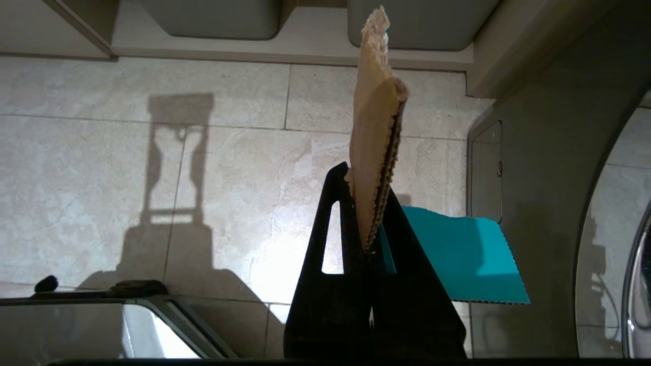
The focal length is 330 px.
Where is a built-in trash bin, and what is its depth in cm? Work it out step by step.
Position in the image: (245, 19)
Edge pixels: (154, 19), (279, 19)
Span in the image = 279 - 154 = 125 px
True span ~ 22.8 cm
Distance = focal length * true span / span in the image = 330 * 22.8 / 125 = 60.2 cm
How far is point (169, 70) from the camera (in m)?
0.684
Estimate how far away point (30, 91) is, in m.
0.682
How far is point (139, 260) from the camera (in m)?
0.611
